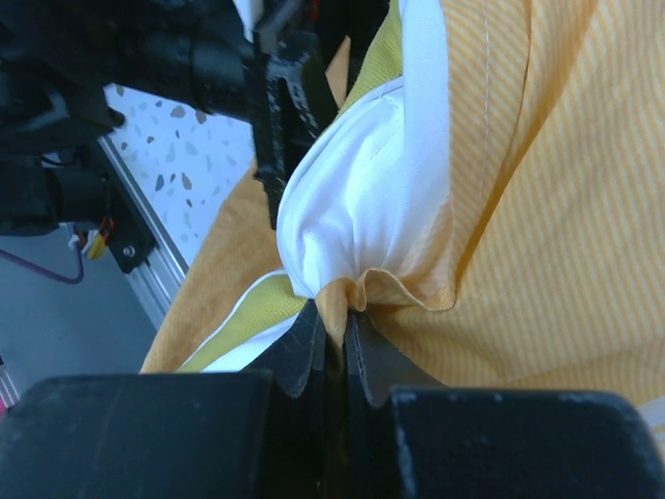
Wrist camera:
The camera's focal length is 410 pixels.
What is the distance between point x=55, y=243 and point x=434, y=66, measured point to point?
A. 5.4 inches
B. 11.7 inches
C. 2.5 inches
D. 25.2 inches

D

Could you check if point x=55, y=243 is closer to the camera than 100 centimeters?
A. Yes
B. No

A

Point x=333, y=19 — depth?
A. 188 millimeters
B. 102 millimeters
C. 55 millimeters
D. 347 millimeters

A

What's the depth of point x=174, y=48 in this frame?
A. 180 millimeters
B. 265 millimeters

A

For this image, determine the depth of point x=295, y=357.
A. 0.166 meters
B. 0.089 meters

B

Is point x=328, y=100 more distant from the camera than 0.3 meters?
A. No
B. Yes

A

